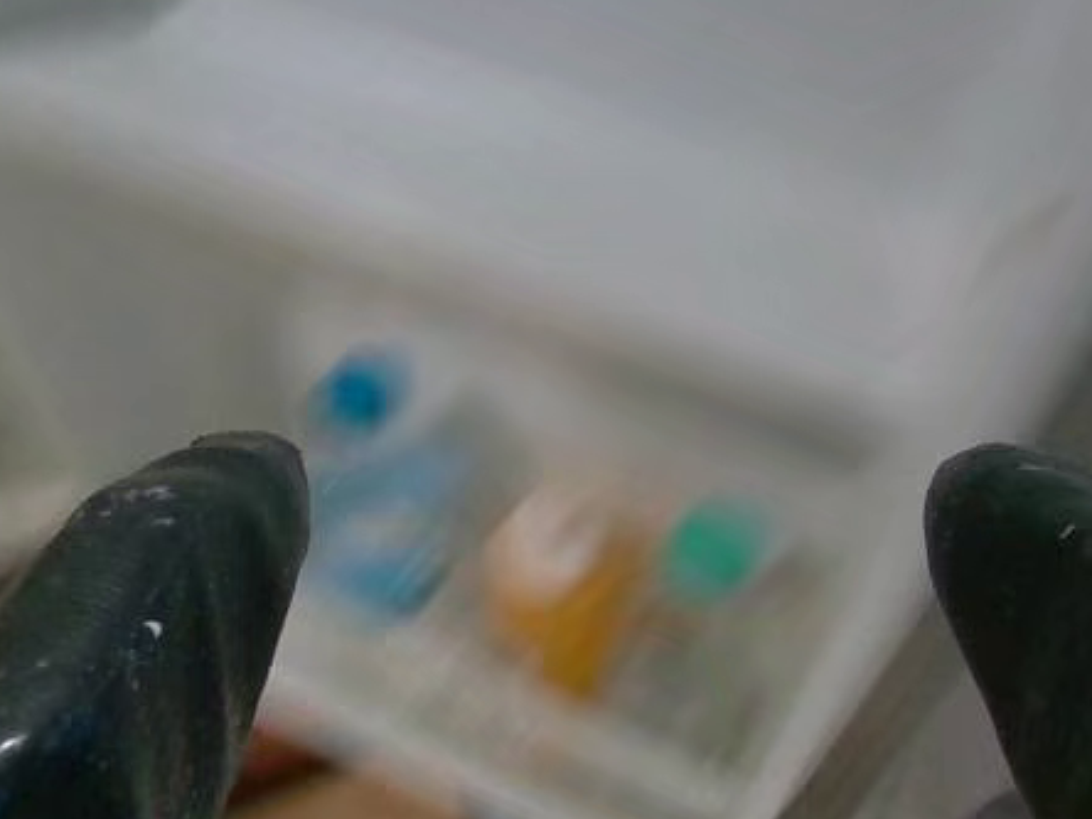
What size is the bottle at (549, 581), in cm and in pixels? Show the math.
Physical size ≈ 6.4 cm
Edge pixels: (485, 549), (628, 621)
Size in the image = sqrt((628 - 485)^2 + (621 - 549)^2) = 160 px
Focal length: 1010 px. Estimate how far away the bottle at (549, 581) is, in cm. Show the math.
Distance = focal length * physical size / size in the image = 1010 * 6.4 / 160 = 40.4 cm
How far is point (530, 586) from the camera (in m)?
0.40
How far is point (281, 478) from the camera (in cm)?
9.3
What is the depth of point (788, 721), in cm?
37.4
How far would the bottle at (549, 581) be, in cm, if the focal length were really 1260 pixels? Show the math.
Distance = focal length * physical size / size in the image = 1260 * 6.4 / 160 = 50.4 cm
